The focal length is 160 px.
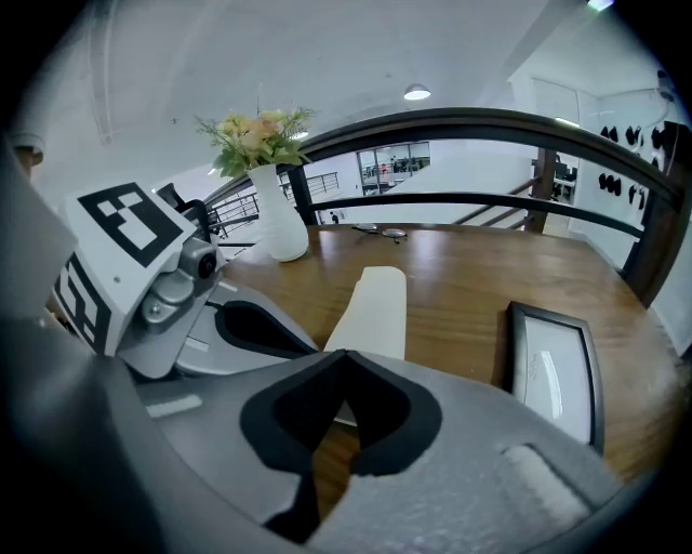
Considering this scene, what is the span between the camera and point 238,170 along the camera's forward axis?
0.761ft

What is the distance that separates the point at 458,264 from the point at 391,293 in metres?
0.13

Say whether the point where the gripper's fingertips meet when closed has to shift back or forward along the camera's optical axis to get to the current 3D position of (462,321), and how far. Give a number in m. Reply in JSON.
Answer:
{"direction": "forward", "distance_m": 0.044}

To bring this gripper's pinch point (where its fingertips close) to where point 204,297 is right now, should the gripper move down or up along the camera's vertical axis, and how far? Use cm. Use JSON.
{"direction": "up", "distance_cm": 3.6}

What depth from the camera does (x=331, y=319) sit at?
193mm

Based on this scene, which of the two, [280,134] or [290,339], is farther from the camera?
[280,134]

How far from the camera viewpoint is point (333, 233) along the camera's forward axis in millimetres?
435

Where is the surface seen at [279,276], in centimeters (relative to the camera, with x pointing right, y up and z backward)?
(-12.9, -0.6, -30.0)

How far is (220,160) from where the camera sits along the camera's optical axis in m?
0.21

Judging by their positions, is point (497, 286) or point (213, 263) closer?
point (213, 263)

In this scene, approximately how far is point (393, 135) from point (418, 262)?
0.34m

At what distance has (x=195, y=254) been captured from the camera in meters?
0.08

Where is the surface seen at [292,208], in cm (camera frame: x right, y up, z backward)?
(-11.3, 13.5, -31.9)

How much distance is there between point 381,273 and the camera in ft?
0.79

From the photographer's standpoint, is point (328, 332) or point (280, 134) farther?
point (280, 134)

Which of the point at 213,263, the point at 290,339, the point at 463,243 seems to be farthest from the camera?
the point at 463,243

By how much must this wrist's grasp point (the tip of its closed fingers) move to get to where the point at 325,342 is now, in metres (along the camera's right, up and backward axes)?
(-0.015, -0.021, -0.060)

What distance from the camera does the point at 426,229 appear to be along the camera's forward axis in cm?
35.1

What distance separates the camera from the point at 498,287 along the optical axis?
0.563ft

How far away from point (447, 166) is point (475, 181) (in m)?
0.33

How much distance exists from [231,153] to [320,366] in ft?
1.13

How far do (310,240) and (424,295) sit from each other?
1.047 ft

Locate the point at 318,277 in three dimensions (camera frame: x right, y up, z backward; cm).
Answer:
(-4.8, -0.7, -27.3)

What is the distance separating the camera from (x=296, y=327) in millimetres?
136

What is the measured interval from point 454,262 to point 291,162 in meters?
0.35

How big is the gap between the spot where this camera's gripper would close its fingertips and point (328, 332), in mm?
73

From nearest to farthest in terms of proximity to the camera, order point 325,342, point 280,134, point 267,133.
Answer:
point 325,342 < point 267,133 < point 280,134
